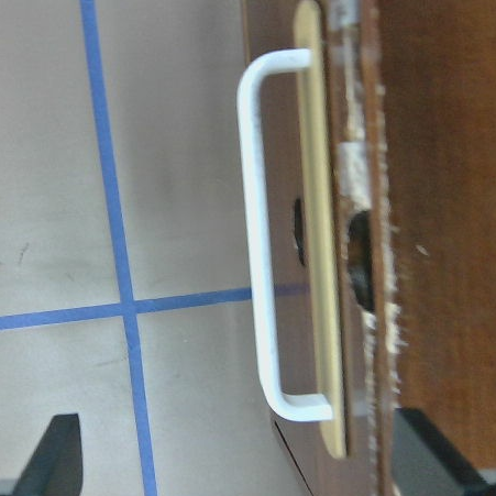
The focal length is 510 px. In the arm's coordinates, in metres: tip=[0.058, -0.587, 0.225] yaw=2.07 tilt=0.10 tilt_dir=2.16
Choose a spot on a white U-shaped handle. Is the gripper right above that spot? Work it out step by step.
White U-shaped handle: pixel (311, 407)
Where the gripper would land: (180, 285)
Gap right in the image ≈ 0.049 m
Gap up in the image ≈ -0.028 m
Image right, in the arm's axes = (cos(yaw), sin(yaw)) = (cos(2.07), sin(2.07)) = (-0.479, 0.878)
Image up, in the arm's axes = (-sin(yaw), cos(yaw)) = (-0.878, -0.479)
Move = gap right × image right + gap up × image up = 0.049 × (-0.479, 0.878) + (-0.028) × (-0.878, -0.479) = (0.001, 0.056) m
Goal = tip + move = (0.058, -0.587) + (0.001, 0.056) = (0.059, -0.531) m
Distance to move = √(0.001² + 0.056²) = 0.056 m
Lined up (within 0.02 m)? 0.056 ≥ 0.02, so no
